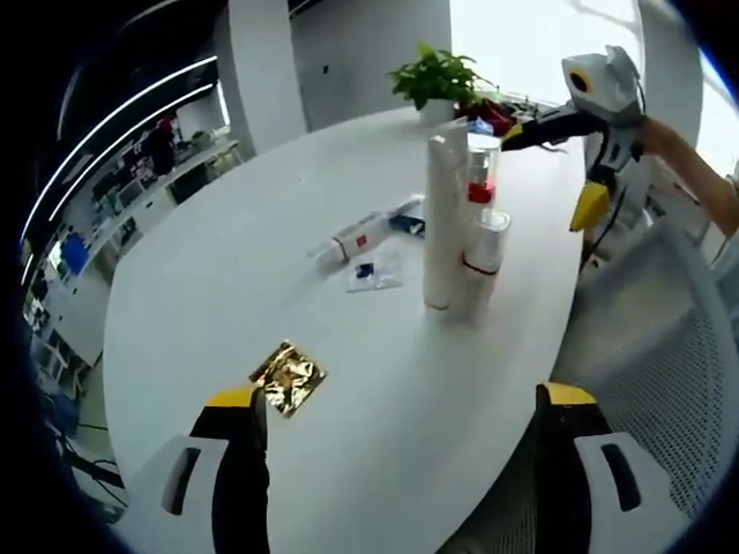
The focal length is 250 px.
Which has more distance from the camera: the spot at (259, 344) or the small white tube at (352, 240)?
the small white tube at (352, 240)
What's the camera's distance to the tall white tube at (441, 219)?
0.146 m
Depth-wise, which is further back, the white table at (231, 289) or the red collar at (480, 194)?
the white table
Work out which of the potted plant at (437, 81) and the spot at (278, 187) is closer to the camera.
the spot at (278, 187)
